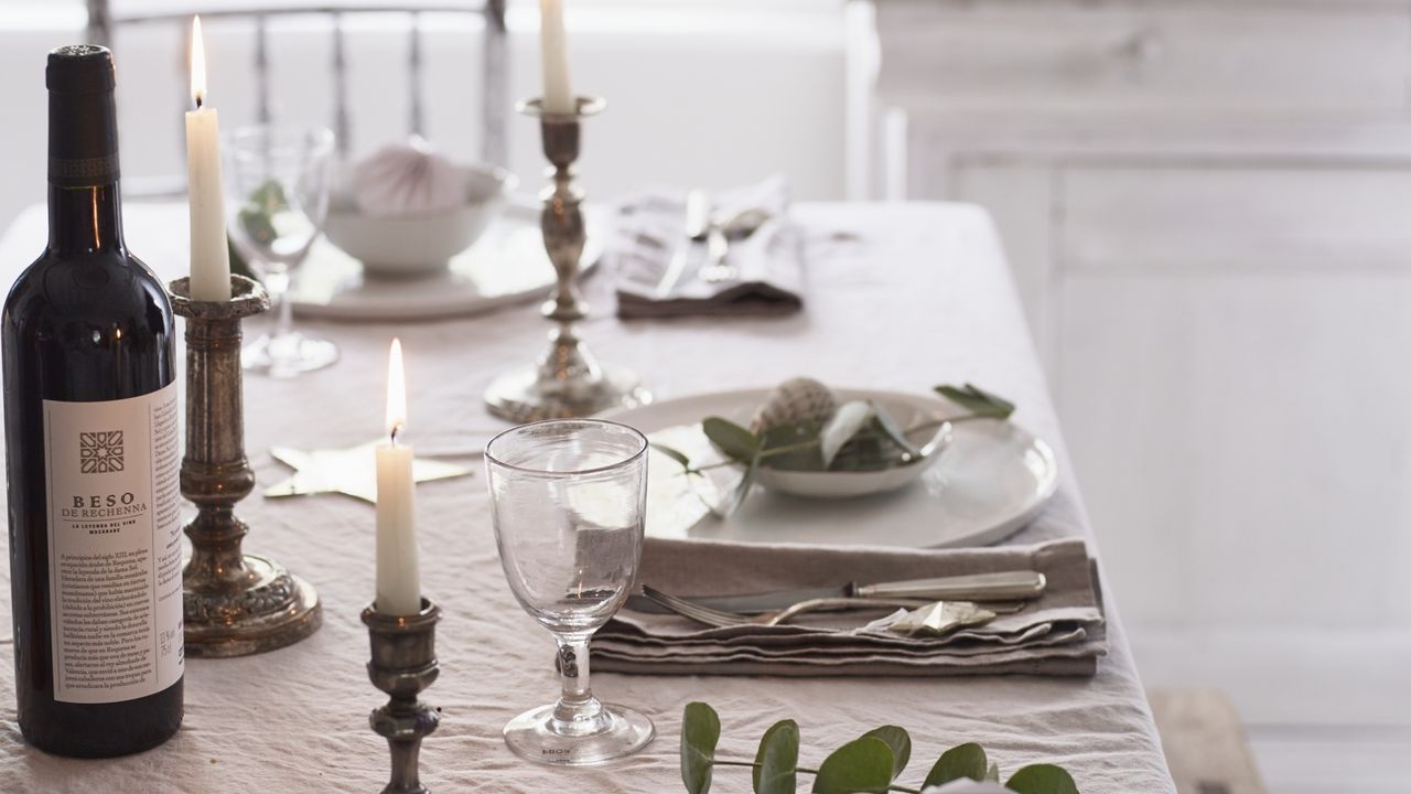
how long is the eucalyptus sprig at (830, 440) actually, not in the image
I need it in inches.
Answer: 7.0 inches.
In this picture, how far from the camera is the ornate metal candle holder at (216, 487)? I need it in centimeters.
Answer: 122.5 centimeters.
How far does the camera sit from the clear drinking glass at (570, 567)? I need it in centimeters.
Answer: 111.5 centimeters.
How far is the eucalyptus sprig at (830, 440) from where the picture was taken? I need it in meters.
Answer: 1.383 meters.
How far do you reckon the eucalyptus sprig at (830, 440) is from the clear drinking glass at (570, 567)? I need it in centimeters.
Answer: 29.9 centimeters.
